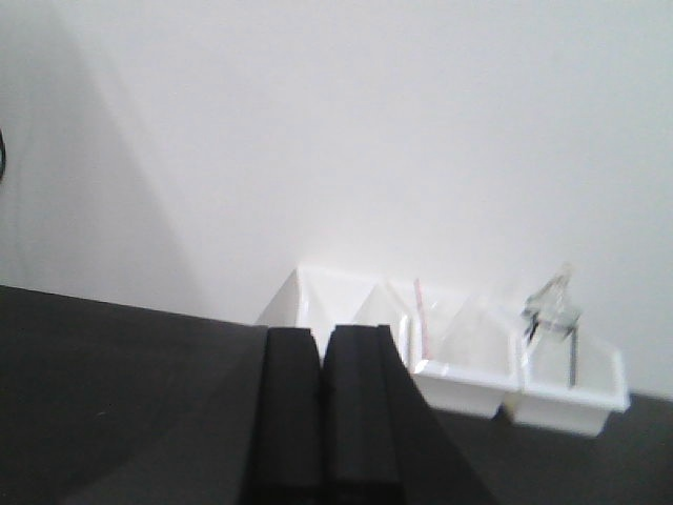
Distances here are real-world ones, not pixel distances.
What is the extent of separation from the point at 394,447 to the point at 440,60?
855mm

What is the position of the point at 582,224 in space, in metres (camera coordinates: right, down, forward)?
(0.449, -0.009, 0.918)

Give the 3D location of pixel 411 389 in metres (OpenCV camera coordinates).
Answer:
(0.016, 0.029, 0.095)

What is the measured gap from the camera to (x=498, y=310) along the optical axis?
85.0cm

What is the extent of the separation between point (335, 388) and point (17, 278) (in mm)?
914

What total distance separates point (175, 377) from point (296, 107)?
17.82 inches

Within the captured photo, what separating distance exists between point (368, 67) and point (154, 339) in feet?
1.764

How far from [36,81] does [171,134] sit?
0.216 meters

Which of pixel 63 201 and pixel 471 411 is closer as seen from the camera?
pixel 471 411

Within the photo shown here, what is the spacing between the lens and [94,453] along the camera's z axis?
0.486m

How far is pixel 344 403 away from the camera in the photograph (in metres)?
0.088

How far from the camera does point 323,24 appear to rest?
2.733 feet

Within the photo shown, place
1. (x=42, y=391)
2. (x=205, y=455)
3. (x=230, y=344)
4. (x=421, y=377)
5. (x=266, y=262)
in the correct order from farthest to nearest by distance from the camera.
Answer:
(x=266, y=262), (x=230, y=344), (x=421, y=377), (x=42, y=391), (x=205, y=455)

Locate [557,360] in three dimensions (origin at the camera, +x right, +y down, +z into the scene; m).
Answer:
(0.369, 0.208, 0.834)

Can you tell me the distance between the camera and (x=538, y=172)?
0.898 metres

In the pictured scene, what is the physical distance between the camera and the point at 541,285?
3.053 feet

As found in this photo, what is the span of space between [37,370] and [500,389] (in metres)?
0.585

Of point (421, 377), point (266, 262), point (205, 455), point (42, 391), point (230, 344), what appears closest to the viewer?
point (205, 455)

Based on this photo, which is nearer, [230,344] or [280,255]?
[230,344]

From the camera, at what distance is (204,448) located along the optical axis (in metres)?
0.075

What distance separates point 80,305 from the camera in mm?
842

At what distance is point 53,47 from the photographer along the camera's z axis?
2.650 feet
